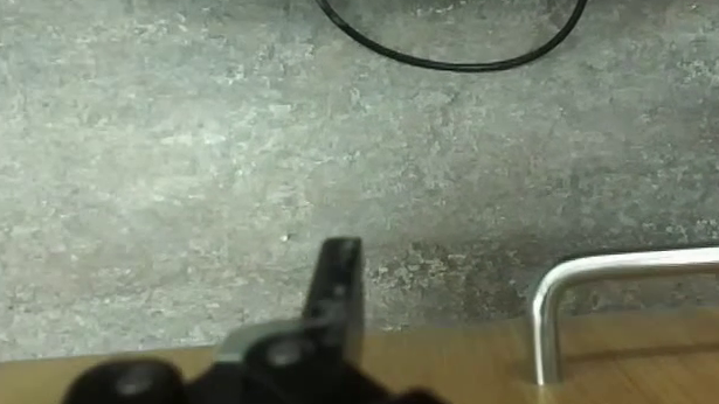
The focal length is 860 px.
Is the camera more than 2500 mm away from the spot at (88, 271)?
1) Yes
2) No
2) No
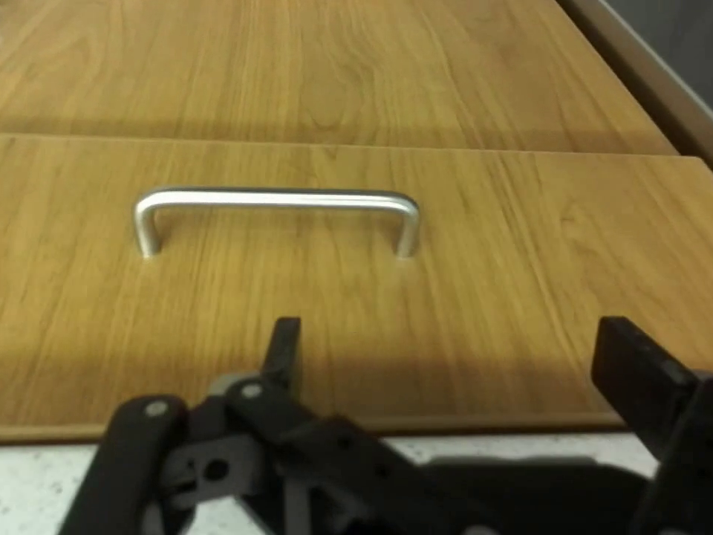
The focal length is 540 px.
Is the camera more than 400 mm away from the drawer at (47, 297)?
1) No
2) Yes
1) No
